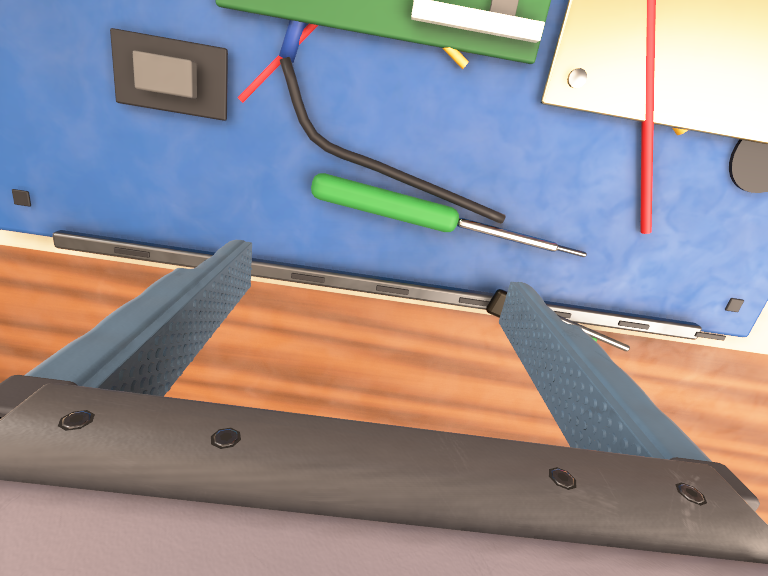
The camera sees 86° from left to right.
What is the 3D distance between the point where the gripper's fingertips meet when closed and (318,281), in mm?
233

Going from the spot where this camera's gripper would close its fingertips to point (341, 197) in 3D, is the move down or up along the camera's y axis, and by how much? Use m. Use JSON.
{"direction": "up", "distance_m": 0.085}

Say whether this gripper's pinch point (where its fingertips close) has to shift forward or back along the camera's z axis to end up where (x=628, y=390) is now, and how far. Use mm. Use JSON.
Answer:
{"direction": "back", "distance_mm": 83}

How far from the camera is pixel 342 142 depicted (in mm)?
397

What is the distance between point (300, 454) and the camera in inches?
2.67

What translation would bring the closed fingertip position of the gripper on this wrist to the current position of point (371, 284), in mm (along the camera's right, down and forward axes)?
(-11, -2, 227)

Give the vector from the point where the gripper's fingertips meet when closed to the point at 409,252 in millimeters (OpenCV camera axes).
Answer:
(29, -36, 231)

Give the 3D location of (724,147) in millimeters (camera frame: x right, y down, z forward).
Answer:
(332, -137, 401)

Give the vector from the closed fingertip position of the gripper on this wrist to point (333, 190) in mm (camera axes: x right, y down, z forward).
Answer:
(-46, -91, 185)

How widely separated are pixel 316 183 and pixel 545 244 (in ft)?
0.79

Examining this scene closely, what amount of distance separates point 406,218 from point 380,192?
1.41 inches

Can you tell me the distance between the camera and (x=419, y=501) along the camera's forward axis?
2.48 inches

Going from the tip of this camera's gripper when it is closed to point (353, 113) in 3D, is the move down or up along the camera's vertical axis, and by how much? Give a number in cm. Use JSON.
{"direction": "up", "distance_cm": 16.3}

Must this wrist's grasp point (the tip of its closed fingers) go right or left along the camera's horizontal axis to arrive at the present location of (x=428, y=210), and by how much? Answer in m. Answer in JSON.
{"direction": "right", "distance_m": 0.045}

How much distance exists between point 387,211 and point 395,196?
0.02 m

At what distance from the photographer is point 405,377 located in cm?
52.9

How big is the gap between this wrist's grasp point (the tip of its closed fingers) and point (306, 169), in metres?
0.24

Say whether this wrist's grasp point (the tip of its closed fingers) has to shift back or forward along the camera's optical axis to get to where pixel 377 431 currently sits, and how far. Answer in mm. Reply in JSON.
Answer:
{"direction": "back", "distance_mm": 132}

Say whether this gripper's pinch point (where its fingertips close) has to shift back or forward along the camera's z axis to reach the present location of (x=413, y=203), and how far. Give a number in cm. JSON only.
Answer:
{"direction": "forward", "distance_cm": 19.2}

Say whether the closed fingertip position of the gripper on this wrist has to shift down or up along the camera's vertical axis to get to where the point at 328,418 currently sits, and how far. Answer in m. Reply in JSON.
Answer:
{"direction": "down", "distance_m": 0.027}
